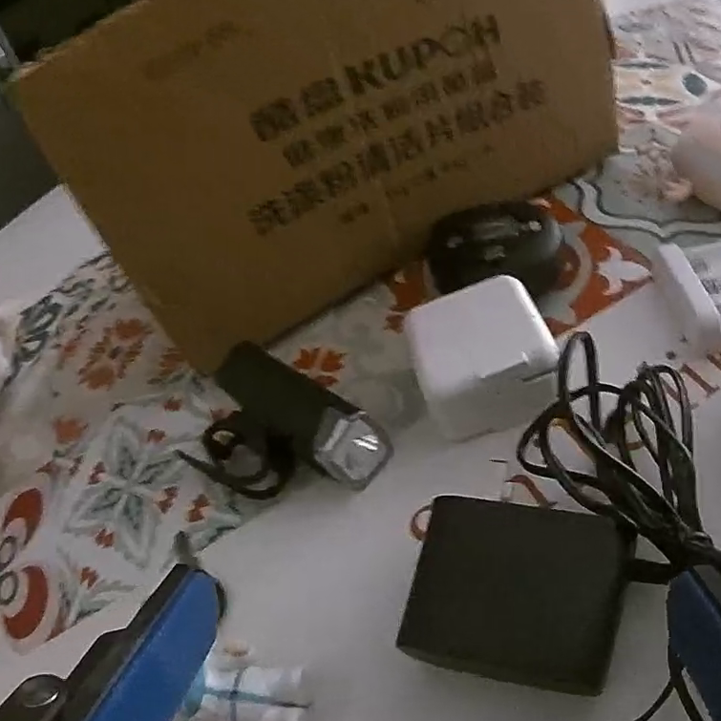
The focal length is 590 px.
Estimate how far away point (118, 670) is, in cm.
7.4
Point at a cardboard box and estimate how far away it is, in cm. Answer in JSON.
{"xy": [264, 132], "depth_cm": 18.3}
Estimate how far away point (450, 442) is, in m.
0.20
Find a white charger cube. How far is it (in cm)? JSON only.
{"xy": [481, 343], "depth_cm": 18.2}
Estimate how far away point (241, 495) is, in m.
0.20
